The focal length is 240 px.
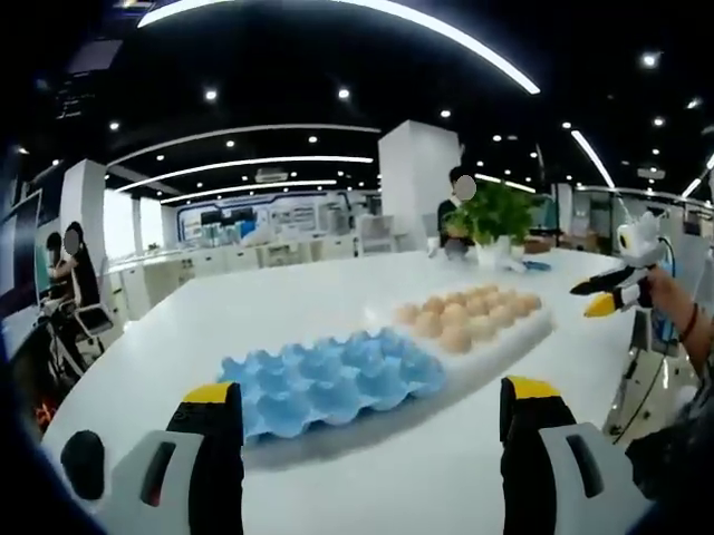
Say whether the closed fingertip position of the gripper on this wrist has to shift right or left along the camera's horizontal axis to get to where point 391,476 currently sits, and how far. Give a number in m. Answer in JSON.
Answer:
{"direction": "right", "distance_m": 0.021}

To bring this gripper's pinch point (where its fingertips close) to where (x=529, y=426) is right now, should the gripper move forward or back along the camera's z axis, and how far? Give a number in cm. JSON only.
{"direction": "back", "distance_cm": 6.8}

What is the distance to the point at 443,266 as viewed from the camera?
2.953 feet

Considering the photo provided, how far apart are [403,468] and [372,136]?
511.8 centimetres

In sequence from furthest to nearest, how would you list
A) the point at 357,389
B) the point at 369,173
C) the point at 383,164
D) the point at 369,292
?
the point at 369,173 > the point at 383,164 > the point at 369,292 > the point at 357,389

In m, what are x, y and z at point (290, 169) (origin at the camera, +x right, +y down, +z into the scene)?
(-1.924, -2.612, 5.410)

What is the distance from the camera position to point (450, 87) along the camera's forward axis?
2.36 metres

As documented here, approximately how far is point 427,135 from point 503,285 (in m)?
3.51

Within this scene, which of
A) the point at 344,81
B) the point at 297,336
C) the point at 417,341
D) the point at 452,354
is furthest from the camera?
the point at 344,81

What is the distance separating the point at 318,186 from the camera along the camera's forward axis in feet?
18.99

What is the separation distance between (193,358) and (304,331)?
0.665ft

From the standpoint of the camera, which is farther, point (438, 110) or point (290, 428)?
point (438, 110)

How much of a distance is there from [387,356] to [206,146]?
503.2 centimetres

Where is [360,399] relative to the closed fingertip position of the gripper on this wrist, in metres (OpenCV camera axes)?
(-0.002, 0.060, 0.061)

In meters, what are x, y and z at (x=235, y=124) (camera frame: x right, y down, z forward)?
(-2.078, -2.368, 2.808)

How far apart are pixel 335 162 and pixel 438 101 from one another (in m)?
3.13

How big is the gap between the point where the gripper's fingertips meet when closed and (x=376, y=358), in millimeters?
134

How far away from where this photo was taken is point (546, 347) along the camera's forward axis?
26.8cm

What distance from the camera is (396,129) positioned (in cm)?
340.4

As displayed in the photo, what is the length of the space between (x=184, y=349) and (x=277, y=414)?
0.27 meters

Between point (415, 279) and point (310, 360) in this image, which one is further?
point (415, 279)

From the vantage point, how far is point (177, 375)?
23.5 cm

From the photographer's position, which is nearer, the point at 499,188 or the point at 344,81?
the point at 499,188

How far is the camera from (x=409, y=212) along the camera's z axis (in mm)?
3503

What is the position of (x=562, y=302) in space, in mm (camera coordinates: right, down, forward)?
(466, 71, 418)

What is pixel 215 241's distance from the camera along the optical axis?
481.7 cm

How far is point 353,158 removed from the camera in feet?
16.77
